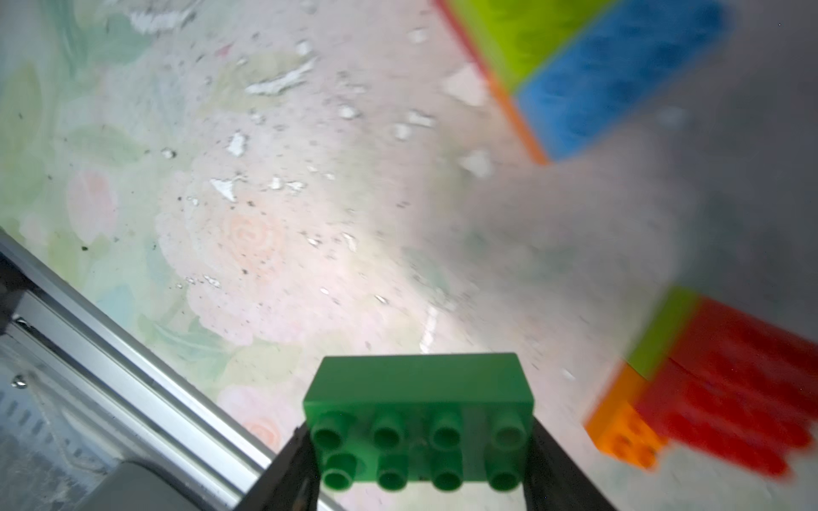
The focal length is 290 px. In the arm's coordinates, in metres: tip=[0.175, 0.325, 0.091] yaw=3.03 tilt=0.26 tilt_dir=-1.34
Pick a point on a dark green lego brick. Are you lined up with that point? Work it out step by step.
Dark green lego brick: pixel (420, 420)
Spot straight below the gripper: (415, 428)
Gap right in the picture ≈ 0.003 m
Gap up in the picture ≈ 0.016 m
Picture right, in the arm's axes = (cos(yaw), sin(yaw)) = (cos(3.03), sin(3.03)) = (-0.994, 0.111)
Picture up, in the arm's axes = (-sin(yaw), cos(yaw)) = (-0.111, -0.994)
Move = gap right * picture right + gap up * picture up = 0.003 * (-0.994, 0.111) + 0.016 * (-0.111, -0.994) = (-0.005, -0.016) m
New position = tip + move = (0.175, 0.325) + (-0.005, -0.016) = (0.170, 0.309) m
Length of the move = sqrt((-0.005)^2 + (-0.016)^2) = 0.017 m
Lined up (within 0.02 m)? 0.017 < 0.02, so yes
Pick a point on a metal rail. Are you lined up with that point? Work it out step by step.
Metal rail: pixel (132, 354)
Spot straight below the gripper: (415, 428)
Gap right in the picture ≈ -0.197 m
Gap up in the picture ≈ -0.028 m, ignoring height (the point only appears above the landing spot because of the viewpoint)
Picture right, in the arm's axes = (cos(yaw), sin(yaw)) = (cos(3.03), sin(3.03)) = (-0.994, 0.111)
Picture up, in the arm's axes = (-sin(yaw), cos(yaw)) = (-0.111, -0.994)
Move = gap right * picture right + gap up * picture up = -0.197 * (-0.994, 0.111) + (-0.028) * (-0.111, -0.994) = (0.199, 0.006) m
New position = tip + move = (0.175, 0.325) + (0.199, 0.006) = (0.374, 0.331) m
Length of the move = sqrt(0.199^2 + 0.006^2) = 0.199 m
Lined up (within 0.02 m)? 0.199 >= 0.02, so no
